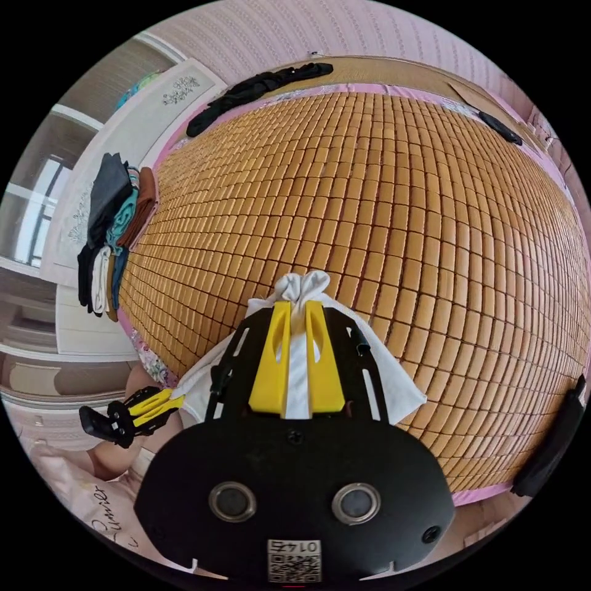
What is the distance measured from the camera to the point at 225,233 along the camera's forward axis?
10.55 inches

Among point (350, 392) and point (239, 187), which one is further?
point (239, 187)

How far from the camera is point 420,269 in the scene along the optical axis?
156mm

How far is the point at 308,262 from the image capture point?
0.208m

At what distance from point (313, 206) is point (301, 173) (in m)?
0.074

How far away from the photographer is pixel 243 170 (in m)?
0.280

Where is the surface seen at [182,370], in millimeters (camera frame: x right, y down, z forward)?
(-208, 130, 266)

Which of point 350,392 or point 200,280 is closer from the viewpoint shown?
point 350,392

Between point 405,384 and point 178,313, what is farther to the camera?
point 178,313

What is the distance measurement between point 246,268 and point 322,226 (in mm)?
119

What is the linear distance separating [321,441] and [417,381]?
0.529 ft

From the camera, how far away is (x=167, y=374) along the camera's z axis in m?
0.287

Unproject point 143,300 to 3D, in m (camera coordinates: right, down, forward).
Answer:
(-0.412, -0.002, 0.364)

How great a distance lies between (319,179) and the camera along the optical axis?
218 mm

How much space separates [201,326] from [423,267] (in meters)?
0.320

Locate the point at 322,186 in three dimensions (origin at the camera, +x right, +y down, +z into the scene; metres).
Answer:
(0.041, -0.164, 0.214)

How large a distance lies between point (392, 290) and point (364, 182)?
15.2 centimetres

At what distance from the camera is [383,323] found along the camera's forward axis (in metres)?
0.164

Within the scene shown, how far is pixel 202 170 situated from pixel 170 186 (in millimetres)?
195

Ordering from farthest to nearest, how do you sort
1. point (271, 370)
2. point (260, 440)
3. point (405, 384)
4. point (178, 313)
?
point (178, 313), point (405, 384), point (271, 370), point (260, 440)

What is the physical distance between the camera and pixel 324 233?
0.206 meters

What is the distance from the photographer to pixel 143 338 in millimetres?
343

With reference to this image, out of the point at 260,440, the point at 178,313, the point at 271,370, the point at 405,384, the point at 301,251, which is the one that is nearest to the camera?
the point at 260,440
